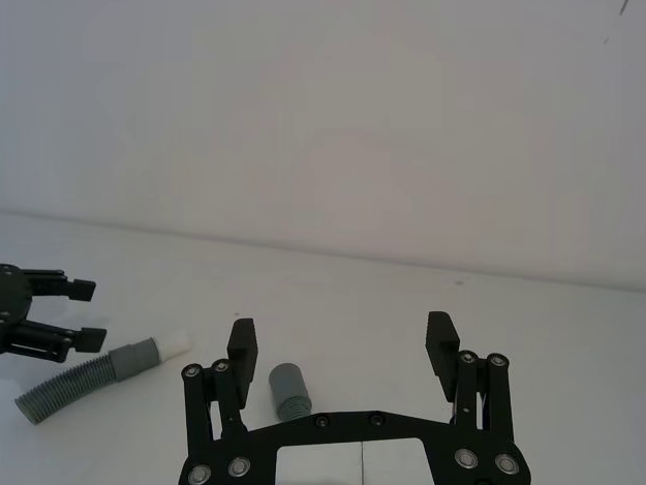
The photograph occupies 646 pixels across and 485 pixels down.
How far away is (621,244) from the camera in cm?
50.6

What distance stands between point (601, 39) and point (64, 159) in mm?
685

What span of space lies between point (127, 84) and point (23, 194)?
0.283 m

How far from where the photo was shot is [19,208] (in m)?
0.651

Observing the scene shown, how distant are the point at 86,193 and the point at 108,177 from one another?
54mm

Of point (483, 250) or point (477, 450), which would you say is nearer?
point (477, 450)

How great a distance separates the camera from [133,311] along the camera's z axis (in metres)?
0.439

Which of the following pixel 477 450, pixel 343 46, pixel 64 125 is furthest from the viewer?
pixel 64 125

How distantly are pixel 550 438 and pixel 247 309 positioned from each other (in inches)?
12.19

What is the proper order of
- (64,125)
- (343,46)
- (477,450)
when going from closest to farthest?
(477,450) → (343,46) → (64,125)

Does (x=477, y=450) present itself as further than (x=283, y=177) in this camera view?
No

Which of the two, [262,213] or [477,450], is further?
[262,213]

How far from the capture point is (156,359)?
0.359 metres

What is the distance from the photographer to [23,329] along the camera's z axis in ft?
0.957

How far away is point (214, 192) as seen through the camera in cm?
57.4

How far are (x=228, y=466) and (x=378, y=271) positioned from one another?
1.457ft

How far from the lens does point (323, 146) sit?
0.507 metres

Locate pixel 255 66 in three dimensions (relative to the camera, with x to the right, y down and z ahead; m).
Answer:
(-0.078, -0.205, 0.473)

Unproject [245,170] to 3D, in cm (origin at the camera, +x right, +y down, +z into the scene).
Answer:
(-10.4, -9.7, 54.6)

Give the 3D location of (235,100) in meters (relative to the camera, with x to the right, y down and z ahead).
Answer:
(-0.108, -0.174, 0.500)

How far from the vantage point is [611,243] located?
1.664 ft

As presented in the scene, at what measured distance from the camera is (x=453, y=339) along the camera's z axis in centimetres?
15.0

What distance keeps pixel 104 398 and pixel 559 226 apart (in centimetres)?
53.1
